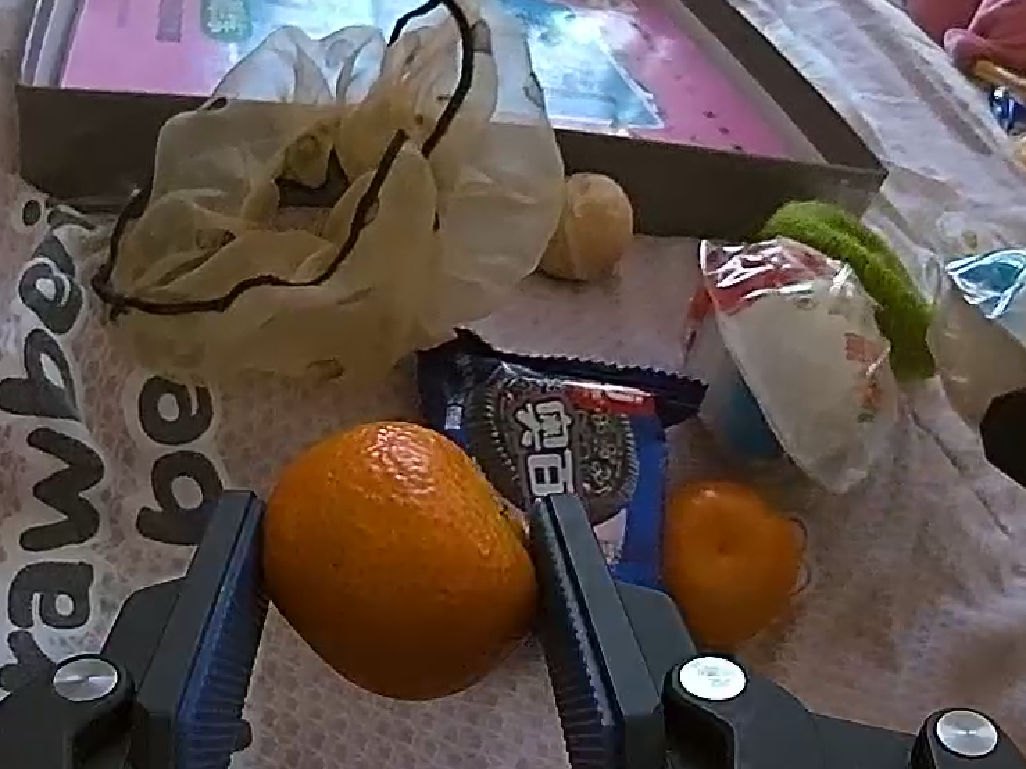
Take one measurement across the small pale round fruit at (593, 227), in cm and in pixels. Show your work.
Physical size: about 3.2 cm
Endpoints: (576, 282), (610, 177)
Size in the image = sqrt((610 - 576)^2 + (282 - 177)^2) = 110 px
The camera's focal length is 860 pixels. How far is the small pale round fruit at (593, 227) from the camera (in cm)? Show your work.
Depth = focal length * physical size / size in the image = 860 * 3.2 / 110 = 25.0 cm
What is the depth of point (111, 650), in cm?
8.2
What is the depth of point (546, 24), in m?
0.378
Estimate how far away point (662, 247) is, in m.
0.271
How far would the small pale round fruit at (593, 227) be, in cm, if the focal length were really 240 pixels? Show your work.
Depth = focal length * physical size / size in the image = 240 * 3.2 / 110 = 7.0 cm
